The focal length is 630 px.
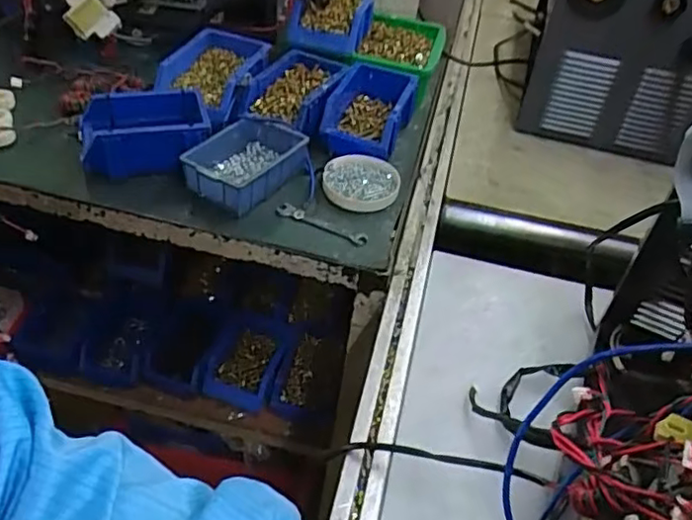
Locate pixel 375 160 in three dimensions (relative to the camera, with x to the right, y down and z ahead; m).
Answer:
(0.041, -0.140, 0.886)

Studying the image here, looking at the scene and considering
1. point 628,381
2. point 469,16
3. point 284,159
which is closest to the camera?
point 628,381

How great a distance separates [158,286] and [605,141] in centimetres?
82.9

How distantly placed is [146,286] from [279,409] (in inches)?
14.91

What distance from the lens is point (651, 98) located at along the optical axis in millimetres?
940

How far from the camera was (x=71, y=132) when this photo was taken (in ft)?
2.855

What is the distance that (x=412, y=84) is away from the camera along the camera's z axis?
37.51 inches

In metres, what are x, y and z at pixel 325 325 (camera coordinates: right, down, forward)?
(-0.037, 0.121, 1.157)

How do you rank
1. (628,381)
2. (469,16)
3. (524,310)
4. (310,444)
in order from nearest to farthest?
(628,381) → (524,310) → (310,444) → (469,16)

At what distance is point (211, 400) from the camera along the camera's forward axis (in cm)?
105.5

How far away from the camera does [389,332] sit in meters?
0.704

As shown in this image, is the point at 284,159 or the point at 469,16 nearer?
the point at 284,159

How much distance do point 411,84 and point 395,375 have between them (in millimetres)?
485

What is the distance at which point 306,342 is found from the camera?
3.604ft

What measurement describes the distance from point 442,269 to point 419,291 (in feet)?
0.165

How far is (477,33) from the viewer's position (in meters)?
1.365

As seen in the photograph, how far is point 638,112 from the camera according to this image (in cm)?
96.4

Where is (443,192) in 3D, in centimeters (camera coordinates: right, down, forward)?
(14.1, -9.8, 90.7)

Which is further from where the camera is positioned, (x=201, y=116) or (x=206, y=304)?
(x=206, y=304)

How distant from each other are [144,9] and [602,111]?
855mm

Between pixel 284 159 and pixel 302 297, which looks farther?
pixel 302 297

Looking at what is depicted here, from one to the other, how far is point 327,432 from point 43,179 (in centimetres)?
56.5

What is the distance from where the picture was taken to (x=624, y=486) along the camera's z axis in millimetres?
379
